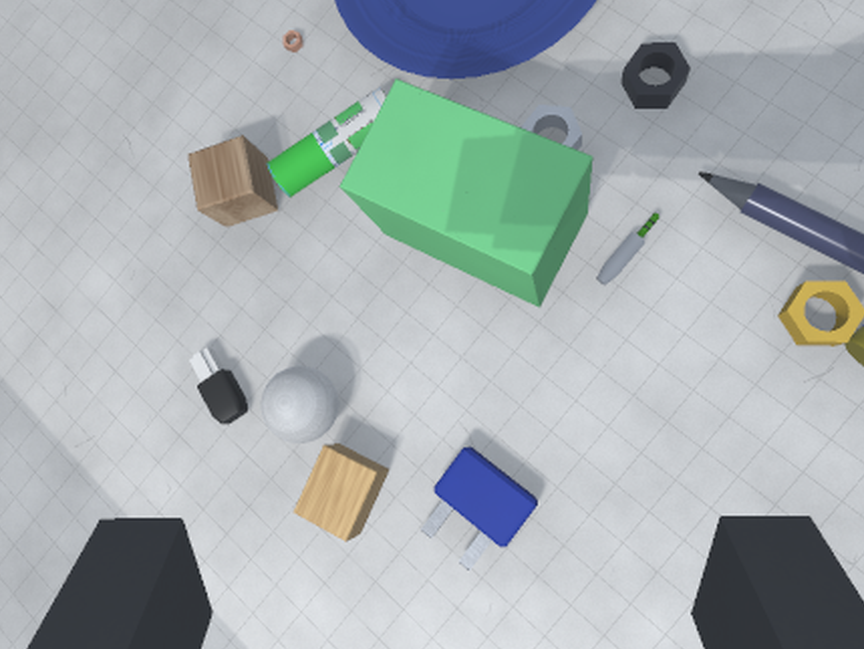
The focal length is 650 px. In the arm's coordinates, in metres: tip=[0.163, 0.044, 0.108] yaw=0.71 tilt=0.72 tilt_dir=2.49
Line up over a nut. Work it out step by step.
Nut: at (842, 309)
Spot straight below the gripper: (524, 474)
Gap right in the image ≈ 0.136 m
Gap up in the image ≈ 0.069 m
Image right, in the arm's axes = (cos(yaw), sin(yaw)) = (cos(0.71), sin(0.71)) = (0.758, 0.652)
Image up, in the arm's axes = (-sin(yaw), cos(yaw)) = (-0.652, 0.758)
Move = gap right * image right + gap up * image up = 0.136 * (0.758, 0.652) + 0.069 * (-0.652, 0.758) = (0.058, 0.141) m
Goal = tip + move = (0.163, 0.044) + (0.058, 0.141) = (0.221, 0.185) m
Distance to move = sqrt(0.058^2 + 0.141^2) = 0.152 m
Lined up to begin with (within 0.02 m)? 0.152 >= 0.02, so no
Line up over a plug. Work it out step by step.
Plug: at (625, 252)
Spot straight below the gripper: (524, 474)
Gap right in the image ≈ 0.049 m
Gap up in the image ≈ 0.100 m
Image right, in the arm's axes = (cos(yaw), sin(yaw)) = (cos(0.71), sin(0.71)) = (0.758, 0.652)
Image up, in the arm's axes = (-sin(yaw), cos(yaw)) = (-0.652, 0.758)
Move = gap right * image right + gap up * image up = 0.049 * (0.758, 0.652) + 0.100 * (-0.652, 0.758) = (-0.028, 0.108) m
Goal = tip + move = (0.163, 0.044) + (-0.028, 0.108) = (0.135, 0.152) m
Distance to move = sqrt((-0.028)^2 + 0.108^2) = 0.112 m
Lined up to begin with (within 0.02 m)? 0.112 >= 0.02, so no
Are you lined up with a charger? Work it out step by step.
Charger: at (480, 502)
Spot straight below the gripper: (524, 474)
Gap right in the image ≈ -0.019 m
Gap up in the image ≈ -0.011 m
Image right, in the arm's axes = (cos(yaw), sin(yaw)) = (cos(0.71), sin(0.71)) = (0.758, 0.652)
Image up, in the arm's axes = (-sin(yaw), cos(yaw)) = (-0.652, 0.758)
Move = gap right * image right + gap up * image up = -0.019 * (0.758, 0.652) + (-0.011) * (-0.652, 0.758) = (-0.007, -0.021) m
Goal = tip + move = (0.163, 0.044) + (-0.007, -0.021) = (0.156, 0.023) m
Distance to move = sqrt((-0.007)^2 + (-0.021)^2) = 0.022 m
Lined up (within 0.02 m)? 0.022 >= 0.02, so no
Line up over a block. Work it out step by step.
Block: at (341, 490)
Spot straight below the gripper: (524, 474)
Gap right in the image ≈ -0.081 m
Gap up in the image ≈ -0.007 m
Image right, in the arm's axes = (cos(yaw), sin(yaw)) = (cos(0.71), sin(0.71)) = (0.758, 0.652)
Image up, in the arm's axes = (-sin(yaw), cos(yaw)) = (-0.652, 0.758)
Move = gap right * image right + gap up * image up = -0.081 * (0.758, 0.652) + (-0.007) * (-0.652, 0.758) = (-0.057, -0.058) m
Goal = tip + move = (0.163, 0.044) + (-0.057, -0.058) = (0.106, -0.014) m
Distance to move = sqrt((-0.057)^2 + (-0.058)^2) = 0.081 m
Lined up to begin with (within 0.02 m)? 0.081 >= 0.02, so no
